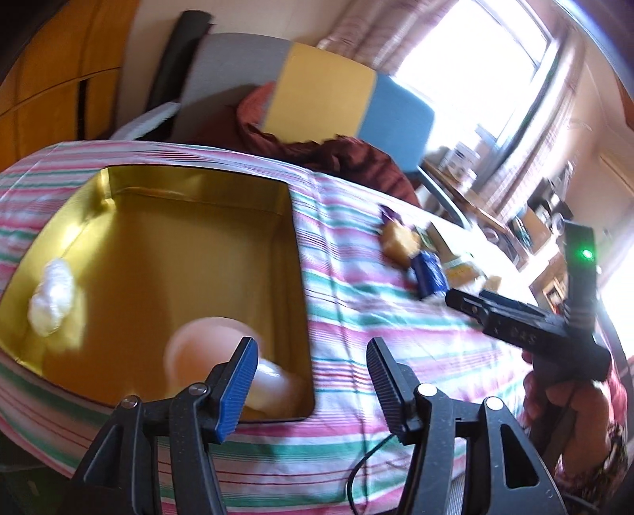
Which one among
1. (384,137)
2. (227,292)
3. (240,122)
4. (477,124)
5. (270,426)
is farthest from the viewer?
(477,124)

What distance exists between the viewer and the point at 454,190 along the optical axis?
102.0 cm

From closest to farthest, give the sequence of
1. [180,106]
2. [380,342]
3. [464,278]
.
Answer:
[380,342], [464,278], [180,106]

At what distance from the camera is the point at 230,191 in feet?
0.964

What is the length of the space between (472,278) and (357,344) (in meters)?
0.257

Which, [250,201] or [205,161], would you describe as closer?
[250,201]

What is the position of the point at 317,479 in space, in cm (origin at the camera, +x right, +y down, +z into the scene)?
(0.5, 15.0, 13.4)

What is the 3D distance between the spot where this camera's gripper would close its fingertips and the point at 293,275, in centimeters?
9.3

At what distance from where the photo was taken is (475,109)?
1.082 m

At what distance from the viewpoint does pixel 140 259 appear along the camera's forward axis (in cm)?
21.0

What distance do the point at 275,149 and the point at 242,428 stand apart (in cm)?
68.8

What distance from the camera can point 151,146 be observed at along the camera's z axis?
0.361 meters

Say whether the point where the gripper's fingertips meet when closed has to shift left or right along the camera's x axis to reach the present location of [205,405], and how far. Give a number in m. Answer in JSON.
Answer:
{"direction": "left", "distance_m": 0.036}

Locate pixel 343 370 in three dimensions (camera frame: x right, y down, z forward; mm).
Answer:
(29, 84, 206)

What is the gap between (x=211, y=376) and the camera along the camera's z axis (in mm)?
83

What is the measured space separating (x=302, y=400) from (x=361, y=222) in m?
0.329

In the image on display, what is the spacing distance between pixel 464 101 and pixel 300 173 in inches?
60.18

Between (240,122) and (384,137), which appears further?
(384,137)

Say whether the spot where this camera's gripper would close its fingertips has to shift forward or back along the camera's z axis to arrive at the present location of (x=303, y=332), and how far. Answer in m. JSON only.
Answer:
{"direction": "forward", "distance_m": 0.035}

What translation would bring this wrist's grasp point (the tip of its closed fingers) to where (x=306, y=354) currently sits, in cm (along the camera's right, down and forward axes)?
(-0.3, 1.6, 2.2)

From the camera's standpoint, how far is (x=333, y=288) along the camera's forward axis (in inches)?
10.82

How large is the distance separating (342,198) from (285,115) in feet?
2.081

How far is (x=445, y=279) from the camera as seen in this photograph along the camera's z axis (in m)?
0.328

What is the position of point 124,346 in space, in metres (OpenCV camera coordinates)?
(-0.155, 0.058, 0.151)

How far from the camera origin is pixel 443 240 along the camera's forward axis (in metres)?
0.390

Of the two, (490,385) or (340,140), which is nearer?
(490,385)

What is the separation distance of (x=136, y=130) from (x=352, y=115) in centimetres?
81.1
